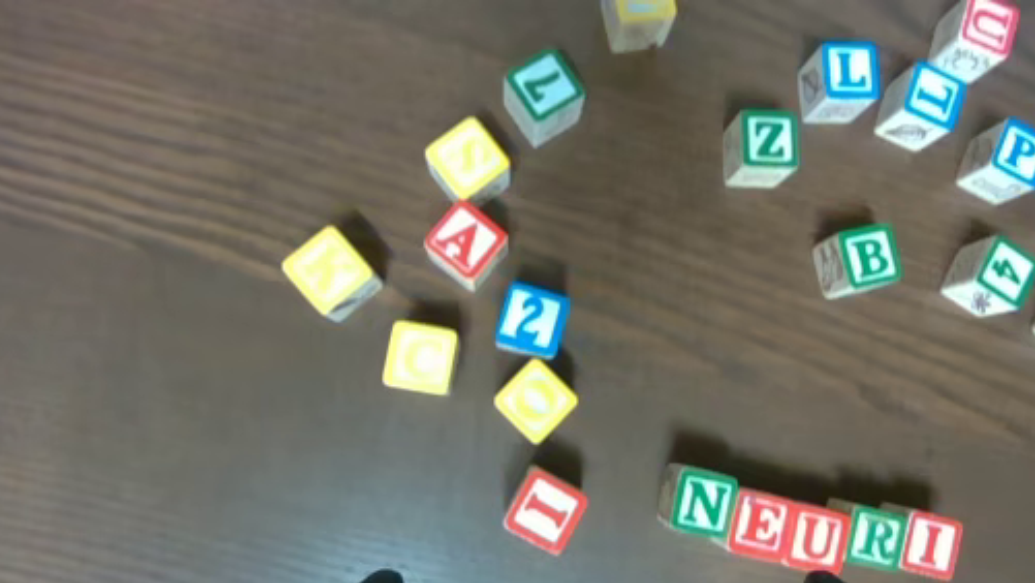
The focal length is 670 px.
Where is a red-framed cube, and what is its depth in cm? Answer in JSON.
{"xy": [546, 507], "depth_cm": 31.4}
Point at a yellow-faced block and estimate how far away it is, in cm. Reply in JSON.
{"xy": [534, 402], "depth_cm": 31.6}
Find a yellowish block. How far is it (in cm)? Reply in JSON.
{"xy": [469, 164], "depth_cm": 31.9}
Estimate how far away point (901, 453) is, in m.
0.371
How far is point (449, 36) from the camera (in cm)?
35.1
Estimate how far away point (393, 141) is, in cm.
34.4
